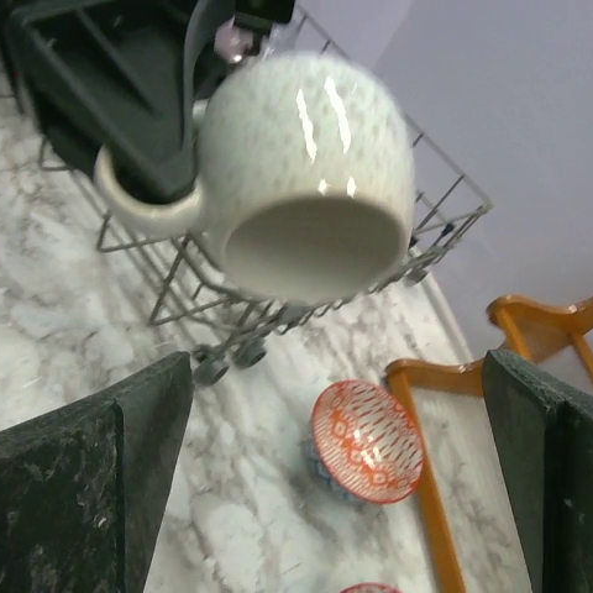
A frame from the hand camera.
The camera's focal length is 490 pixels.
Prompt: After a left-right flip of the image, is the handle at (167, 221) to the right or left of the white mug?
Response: right

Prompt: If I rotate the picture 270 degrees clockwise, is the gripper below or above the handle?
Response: above

